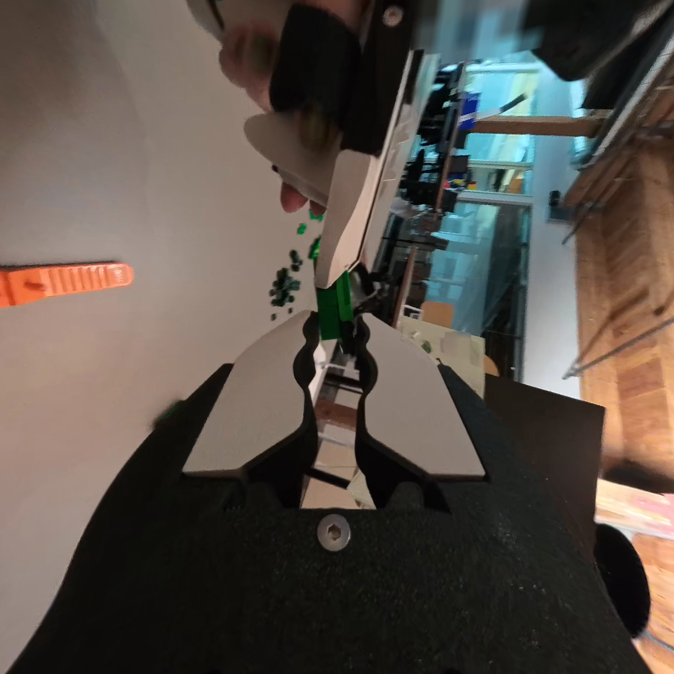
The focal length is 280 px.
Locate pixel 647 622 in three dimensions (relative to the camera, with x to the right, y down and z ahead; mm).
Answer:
(1152, 1059, 1050)

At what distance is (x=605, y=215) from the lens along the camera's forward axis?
4552mm

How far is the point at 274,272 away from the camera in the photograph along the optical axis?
37.7 centimetres

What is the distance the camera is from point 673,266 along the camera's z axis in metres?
2.846

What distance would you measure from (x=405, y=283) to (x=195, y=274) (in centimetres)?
196.6

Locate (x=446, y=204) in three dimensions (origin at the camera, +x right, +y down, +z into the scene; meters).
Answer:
(1.386, -1.675, 3.583)

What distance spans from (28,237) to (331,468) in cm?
398.5

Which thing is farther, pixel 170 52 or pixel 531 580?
pixel 170 52

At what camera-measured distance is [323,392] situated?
11.020ft

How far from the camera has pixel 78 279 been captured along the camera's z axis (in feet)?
0.524

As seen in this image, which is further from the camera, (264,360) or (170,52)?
(170,52)

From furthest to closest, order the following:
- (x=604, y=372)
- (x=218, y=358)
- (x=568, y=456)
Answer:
1. (x=604, y=372)
2. (x=568, y=456)
3. (x=218, y=358)

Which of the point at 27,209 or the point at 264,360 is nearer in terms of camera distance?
the point at 264,360

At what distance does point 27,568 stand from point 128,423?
9.2 cm

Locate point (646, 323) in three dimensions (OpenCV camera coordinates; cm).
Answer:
(361.6, -15.8, 330.5)

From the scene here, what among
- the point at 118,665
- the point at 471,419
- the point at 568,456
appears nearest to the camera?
the point at 118,665

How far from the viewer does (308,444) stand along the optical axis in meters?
0.075

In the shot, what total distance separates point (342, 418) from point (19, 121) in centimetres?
262.5

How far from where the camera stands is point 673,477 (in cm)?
264.1

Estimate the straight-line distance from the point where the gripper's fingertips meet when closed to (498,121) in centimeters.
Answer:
570.2

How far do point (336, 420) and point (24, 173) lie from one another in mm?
2613

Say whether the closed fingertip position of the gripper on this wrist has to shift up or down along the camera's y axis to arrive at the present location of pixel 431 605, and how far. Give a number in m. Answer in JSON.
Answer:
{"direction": "down", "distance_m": 0.049}

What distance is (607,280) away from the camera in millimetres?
4198

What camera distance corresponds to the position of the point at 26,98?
0.131m

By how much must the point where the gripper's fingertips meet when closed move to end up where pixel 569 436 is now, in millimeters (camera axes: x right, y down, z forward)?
(450, 203, 405)

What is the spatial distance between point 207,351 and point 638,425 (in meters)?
4.579

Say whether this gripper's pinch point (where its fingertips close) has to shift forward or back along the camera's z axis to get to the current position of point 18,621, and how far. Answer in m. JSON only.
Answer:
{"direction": "forward", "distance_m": 0.031}
